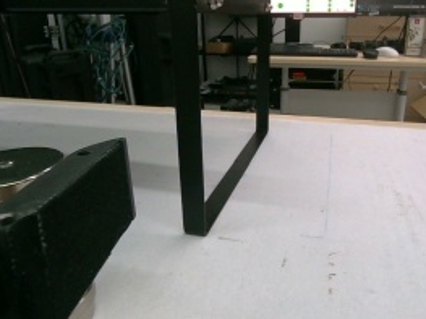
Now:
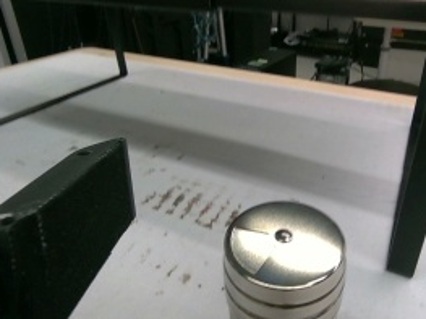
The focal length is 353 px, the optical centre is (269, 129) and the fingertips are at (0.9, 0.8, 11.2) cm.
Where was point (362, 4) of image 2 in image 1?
out of view
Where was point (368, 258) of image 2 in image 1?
[172, 227]
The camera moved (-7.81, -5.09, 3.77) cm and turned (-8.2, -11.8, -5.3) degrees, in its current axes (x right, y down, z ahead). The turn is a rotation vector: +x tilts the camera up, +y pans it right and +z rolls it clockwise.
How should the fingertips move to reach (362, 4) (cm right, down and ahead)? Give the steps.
Same point in image 1: out of view, so can't triangulate
Depth: about 15.5 cm
Right of the camera = (x - centre x) * depth / focal length = (362 - 269) * 15.5 / 353 = 4.1 cm
Down from the camera = (y - centre y) * depth / focal length = (4 - 129) * 15.5 / 353 = -5.5 cm
Offset = (right, down, depth) - fingertips = (4.1, -5.5, 15.5) - (0.9, 0.8, 11.2) = (3.2, -6.3, 4.3) cm
Would the fingertips close on that exact spot? no
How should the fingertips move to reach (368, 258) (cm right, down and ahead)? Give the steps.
Same point in image 1: (172, 227)
Lens distortion: small
Corrected for the turn = (172, 227) rotated by (8.2, 11.8, 5.3) degrees = (243, 166)
Shift in x = 243 - 368 = -125 px
Pixels from centre = 243 - 269 = -26 px
Depth = (focal length * move right - pixels from centre * move ahead) / shift = (353 * (-7.81) - (-26) * 3.77) / (-125) = (-2756.93 - (-98.02)) / (-125) = -2658.91 / (-125) = 21.3 cm
Right of the camera = (x - centre x) * depth / focal length = (368 - 269) * 21.3 / 353 = 6.0 cm
Down from the camera = (y - centre y) * depth / focal length = (258 - 129) * 21.3 / 353 = 7.8 cm
Offset = (right, down, depth) - fingertips = (6.0, 7.8, 21.3) - (0.9, 0.8, 11.2) = (5.1, 7.0, 10.1) cm
Would the fingertips close on that exact spot? no
